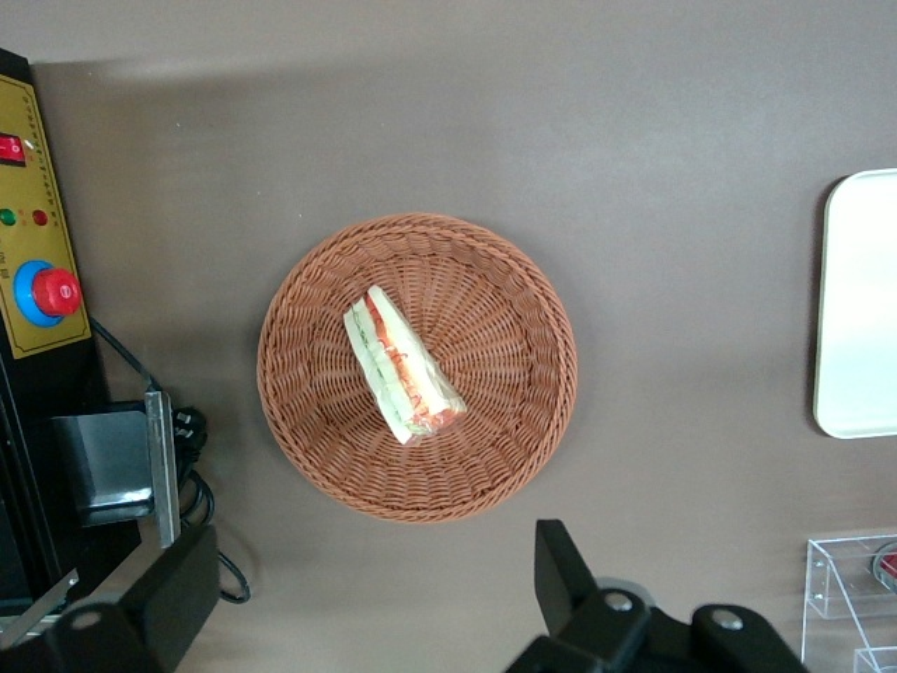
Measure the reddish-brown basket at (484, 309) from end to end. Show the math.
Real size ≈ 28.8 cm
Edges: (258, 368), (575, 368)
Apparent size = 575 - 258 = 317 px
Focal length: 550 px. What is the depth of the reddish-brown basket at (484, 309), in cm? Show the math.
Distance from the camera = focal length * real size / apparent size = 550 * 28.8 / 317 = 50.0 cm
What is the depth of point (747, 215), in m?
0.522
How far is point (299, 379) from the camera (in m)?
0.530
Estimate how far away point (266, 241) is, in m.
0.529
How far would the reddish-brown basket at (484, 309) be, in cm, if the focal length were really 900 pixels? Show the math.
Distance from the camera = focal length * real size / apparent size = 900 * 28.8 / 317 = 81.8 cm
